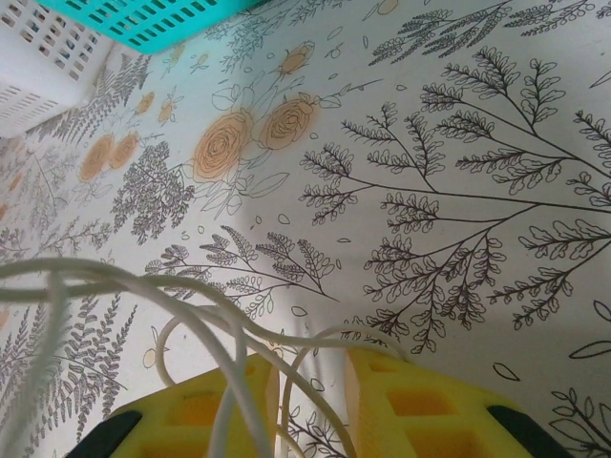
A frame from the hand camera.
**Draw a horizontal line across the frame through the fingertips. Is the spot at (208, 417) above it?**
No.

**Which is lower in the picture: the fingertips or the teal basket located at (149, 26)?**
In the picture, the fingertips appear lower than the teal basket located at (149, 26).

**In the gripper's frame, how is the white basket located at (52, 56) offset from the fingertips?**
Move 8.3 inches to the left, 2.8 inches up and 10.6 inches forward.

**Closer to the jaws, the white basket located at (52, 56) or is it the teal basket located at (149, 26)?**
The teal basket is nearest.

